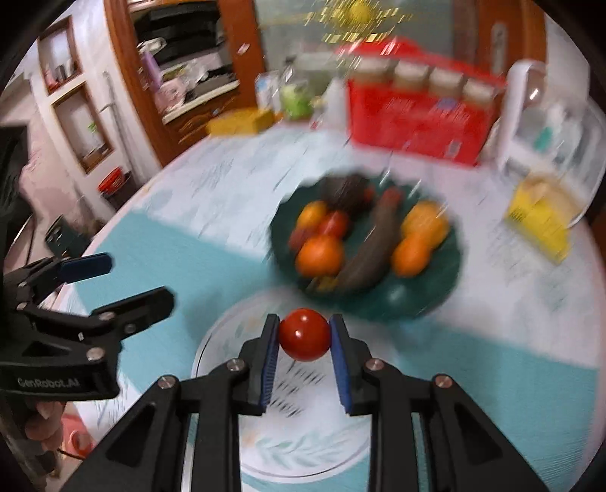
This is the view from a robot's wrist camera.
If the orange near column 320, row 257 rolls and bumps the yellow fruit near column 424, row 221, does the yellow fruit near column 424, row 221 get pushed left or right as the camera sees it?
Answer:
Right.
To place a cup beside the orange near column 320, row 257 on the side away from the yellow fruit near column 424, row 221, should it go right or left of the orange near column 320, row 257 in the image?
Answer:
Left.
